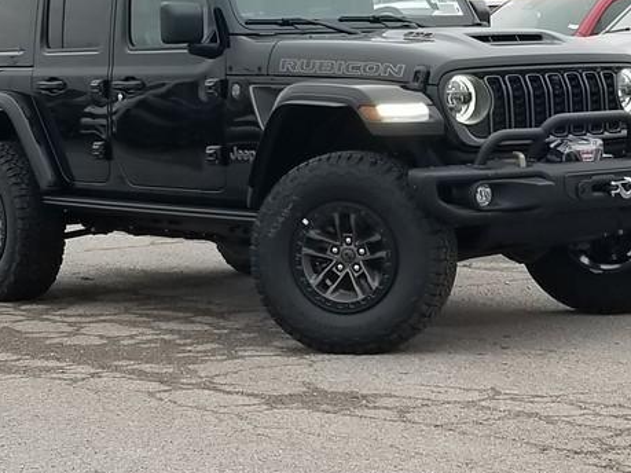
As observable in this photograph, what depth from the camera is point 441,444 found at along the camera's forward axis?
5455 mm

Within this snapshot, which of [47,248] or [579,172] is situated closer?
[579,172]

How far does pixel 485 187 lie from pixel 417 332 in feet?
2.34

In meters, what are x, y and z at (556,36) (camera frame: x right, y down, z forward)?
(1.17, -0.98, 7.63)

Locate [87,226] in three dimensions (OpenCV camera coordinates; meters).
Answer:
(-1.29, -0.06, 8.83)

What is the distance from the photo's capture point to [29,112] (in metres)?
8.59

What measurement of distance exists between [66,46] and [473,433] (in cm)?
389

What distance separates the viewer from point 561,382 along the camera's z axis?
638 centimetres

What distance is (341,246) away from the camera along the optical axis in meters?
6.90

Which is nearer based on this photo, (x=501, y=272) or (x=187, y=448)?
(x=187, y=448)

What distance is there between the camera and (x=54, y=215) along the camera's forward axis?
8731mm

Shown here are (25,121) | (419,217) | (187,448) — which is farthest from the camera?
(25,121)

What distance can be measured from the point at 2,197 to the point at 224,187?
172 centimetres

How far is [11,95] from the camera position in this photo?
28.5 ft

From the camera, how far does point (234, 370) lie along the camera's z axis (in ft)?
22.4

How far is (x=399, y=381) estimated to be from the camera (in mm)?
6468

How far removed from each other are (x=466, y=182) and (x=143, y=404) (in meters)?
1.63

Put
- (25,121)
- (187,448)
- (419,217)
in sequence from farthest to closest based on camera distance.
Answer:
(25,121) → (419,217) → (187,448)

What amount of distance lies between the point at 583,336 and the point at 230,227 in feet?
5.85

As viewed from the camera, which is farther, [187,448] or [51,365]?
[51,365]

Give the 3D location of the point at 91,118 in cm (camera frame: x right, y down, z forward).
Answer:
(-118, -62, 824)

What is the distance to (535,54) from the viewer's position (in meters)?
7.06

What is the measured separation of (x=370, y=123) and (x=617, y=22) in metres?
5.90
